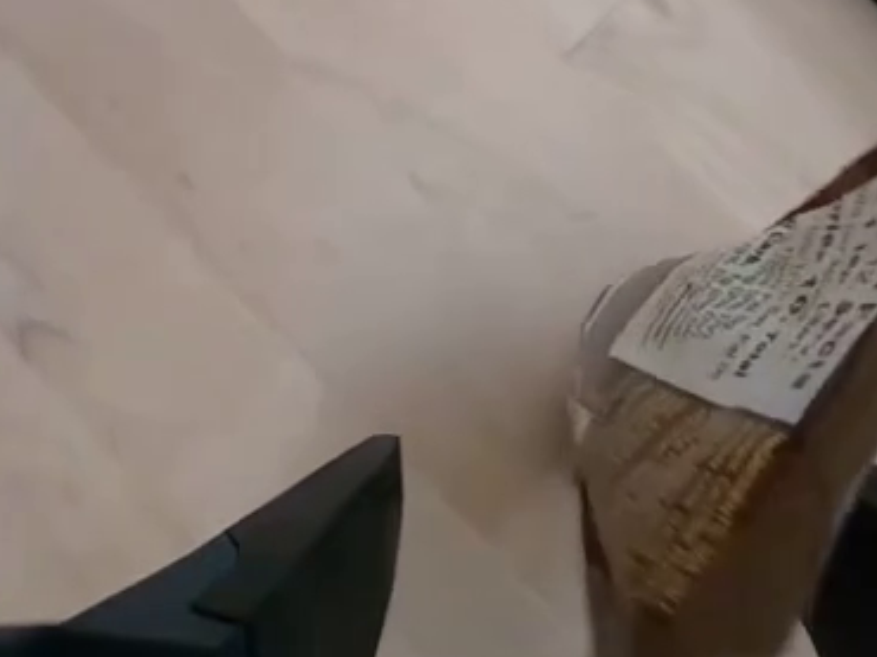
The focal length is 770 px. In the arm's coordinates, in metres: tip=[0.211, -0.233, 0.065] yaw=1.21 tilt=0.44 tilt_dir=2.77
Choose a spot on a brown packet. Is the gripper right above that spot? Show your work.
Brown packet: pixel (788, 428)
Going straight down, the gripper lands at: (581, 465)
Offset right in the picture ≈ 0.015 m
Offset up in the picture ≈ 0.007 m
Picture right, in the arm's axes = (cos(yaw), sin(yaw)) = (cos(1.21), sin(1.21)) = (0.353, 0.936)
Picture up, in the arm's axes = (-sin(yaw), cos(yaw)) = (-0.936, 0.353)
Move = offset right × picture right + offset up × picture up = 0.015 × (0.353, 0.936) + 0.007 × (-0.936, 0.353) = (-0.001, 0.017) m
Goal = tip + move = (0.211, -0.233) + (-0.001, 0.017) = (0.210, -0.216) m
Distance to move = √((-0.001)² + 0.017²) = 0.017 m
Lined up (within 0.02 m)? 0.017 < 0.02, so yes
